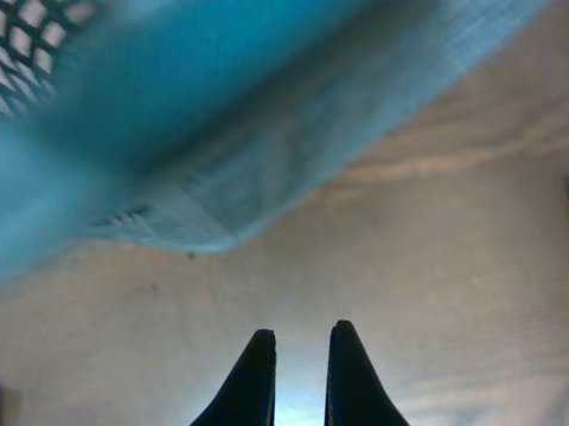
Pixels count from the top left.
depth reading for point (238, 202): 32.2 cm
depth reading for point (187, 252): 31.1 cm
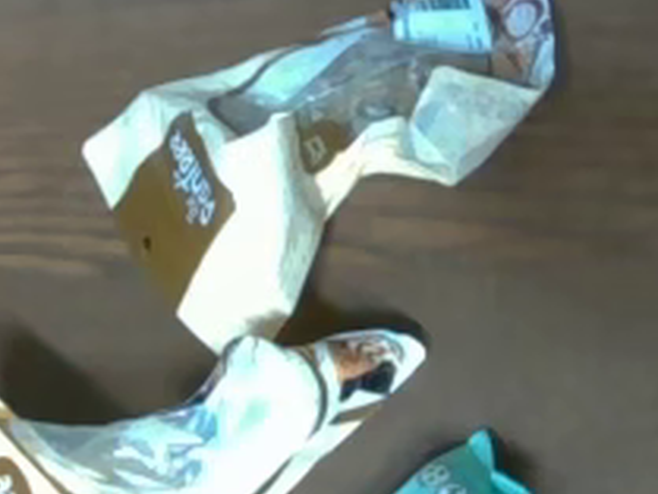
depth reading for point (212, 39): 50.5 cm
depth reading for point (637, 26): 46.1 cm
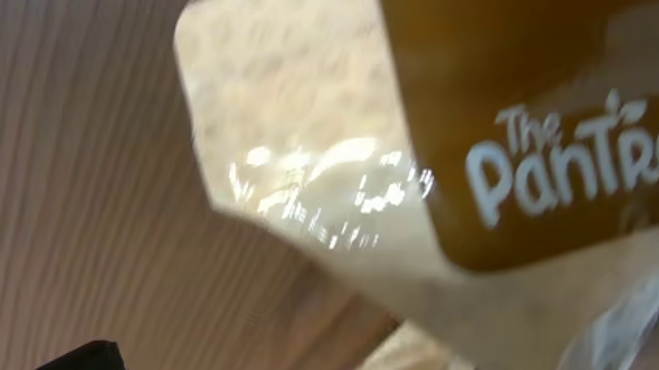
depth reading for point (490, 141): 8.8 cm
depth reading for point (270, 113): 9.8 cm
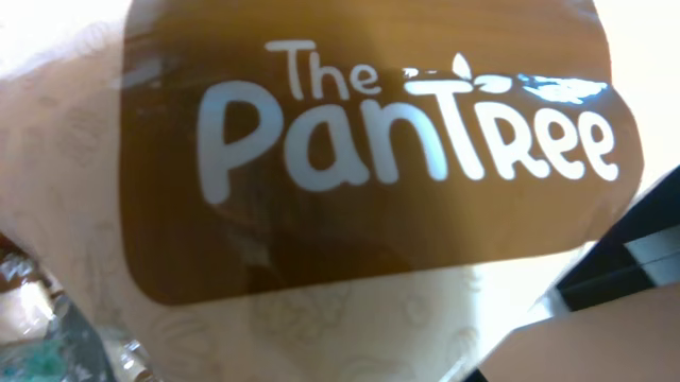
depth reading for point (640, 319): 63.8 cm
depth reading for point (610, 281): 68.8 cm
